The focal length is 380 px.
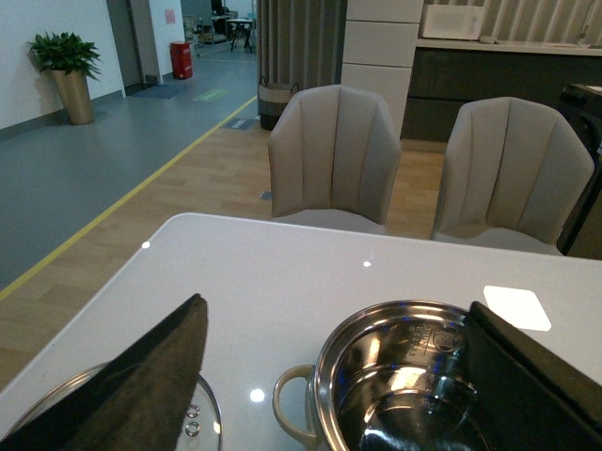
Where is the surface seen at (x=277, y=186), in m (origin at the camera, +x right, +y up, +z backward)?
(-0.084, 0.171, -1.443)

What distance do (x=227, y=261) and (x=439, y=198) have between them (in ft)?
3.106

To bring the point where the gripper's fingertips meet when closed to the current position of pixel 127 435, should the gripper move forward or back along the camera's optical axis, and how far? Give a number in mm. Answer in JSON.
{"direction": "back", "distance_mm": 39}

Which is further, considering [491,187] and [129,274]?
[491,187]

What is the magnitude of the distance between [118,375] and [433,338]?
39.8 cm

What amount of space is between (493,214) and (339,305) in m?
1.069

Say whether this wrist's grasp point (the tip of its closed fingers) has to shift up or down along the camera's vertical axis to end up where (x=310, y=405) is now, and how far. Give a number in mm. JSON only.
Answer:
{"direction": "down", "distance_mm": 136}

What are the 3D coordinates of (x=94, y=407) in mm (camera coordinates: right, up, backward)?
(-34, -29, -61)

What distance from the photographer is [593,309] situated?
2.073ft

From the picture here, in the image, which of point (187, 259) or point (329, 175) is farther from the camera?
point (329, 175)

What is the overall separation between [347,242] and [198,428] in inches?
18.66

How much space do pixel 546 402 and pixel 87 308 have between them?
678 millimetres

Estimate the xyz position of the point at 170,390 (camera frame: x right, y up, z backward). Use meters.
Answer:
(-0.027, -0.033, -0.078)

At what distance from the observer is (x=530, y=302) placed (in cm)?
64.6

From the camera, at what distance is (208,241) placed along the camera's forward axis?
0.794m

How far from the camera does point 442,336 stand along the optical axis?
40.8cm

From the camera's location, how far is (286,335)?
569 millimetres

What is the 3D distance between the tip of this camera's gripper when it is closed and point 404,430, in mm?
378

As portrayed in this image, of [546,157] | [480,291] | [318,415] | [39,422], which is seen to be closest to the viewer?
[39,422]

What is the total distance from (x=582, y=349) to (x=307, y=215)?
1.060 metres

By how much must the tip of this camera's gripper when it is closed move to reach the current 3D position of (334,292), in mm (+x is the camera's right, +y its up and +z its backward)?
(51, -86, -557)

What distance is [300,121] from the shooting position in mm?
1359

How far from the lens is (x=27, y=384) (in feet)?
1.595

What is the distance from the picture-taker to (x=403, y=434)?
404 mm

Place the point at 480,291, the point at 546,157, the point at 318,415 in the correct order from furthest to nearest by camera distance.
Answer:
the point at 546,157, the point at 480,291, the point at 318,415

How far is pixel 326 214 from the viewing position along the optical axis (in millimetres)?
1521
